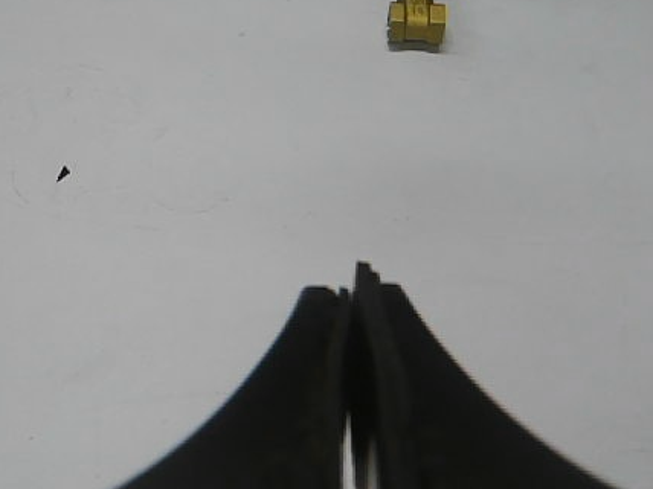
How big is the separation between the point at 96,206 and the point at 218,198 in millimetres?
60

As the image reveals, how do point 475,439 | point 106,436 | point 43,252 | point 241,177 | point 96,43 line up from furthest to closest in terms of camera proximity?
point 96,43
point 241,177
point 43,252
point 106,436
point 475,439

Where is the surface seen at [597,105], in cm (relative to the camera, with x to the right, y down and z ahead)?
(15.7, -8.0, 42.4)

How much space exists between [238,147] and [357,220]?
0.079 meters

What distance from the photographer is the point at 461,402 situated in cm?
8.6

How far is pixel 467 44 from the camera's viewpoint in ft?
1.476

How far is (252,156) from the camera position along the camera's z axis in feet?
1.310

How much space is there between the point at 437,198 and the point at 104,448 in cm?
19.3

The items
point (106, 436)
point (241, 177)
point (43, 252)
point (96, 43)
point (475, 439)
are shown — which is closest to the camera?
point (475, 439)

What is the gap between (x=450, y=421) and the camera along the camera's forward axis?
8.1 centimetres

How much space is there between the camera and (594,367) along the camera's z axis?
1.109 feet

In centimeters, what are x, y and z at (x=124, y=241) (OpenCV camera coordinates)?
(-9.8, -0.2, 36.9)

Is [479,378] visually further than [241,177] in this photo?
No

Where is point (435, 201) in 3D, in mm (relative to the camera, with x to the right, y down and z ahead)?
(57, -22, 386)

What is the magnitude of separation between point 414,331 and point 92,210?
30.2cm

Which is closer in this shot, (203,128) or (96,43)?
(203,128)

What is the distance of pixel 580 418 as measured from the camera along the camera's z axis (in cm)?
32.6

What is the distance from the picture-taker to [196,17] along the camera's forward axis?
0.457m

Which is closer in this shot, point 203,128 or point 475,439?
point 475,439

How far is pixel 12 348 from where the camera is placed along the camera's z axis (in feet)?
1.115

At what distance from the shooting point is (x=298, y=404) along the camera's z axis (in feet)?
0.282

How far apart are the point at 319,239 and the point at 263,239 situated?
2.8 cm
